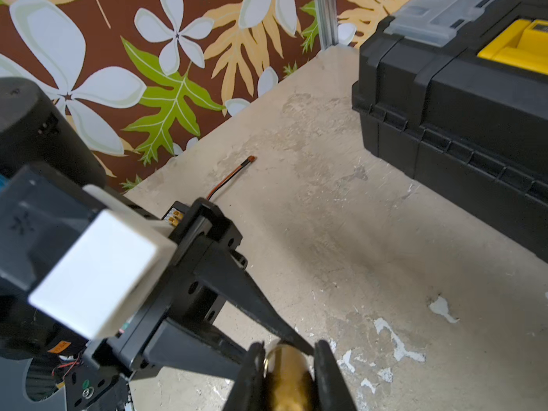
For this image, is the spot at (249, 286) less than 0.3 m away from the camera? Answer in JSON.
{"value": true}
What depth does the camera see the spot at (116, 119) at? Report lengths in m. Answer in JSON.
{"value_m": 0.564}
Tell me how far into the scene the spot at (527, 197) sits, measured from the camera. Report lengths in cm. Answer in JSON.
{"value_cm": 24.5}
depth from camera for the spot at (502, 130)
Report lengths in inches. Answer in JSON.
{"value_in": 9.6}
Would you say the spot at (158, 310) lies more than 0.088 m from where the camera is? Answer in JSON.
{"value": true}
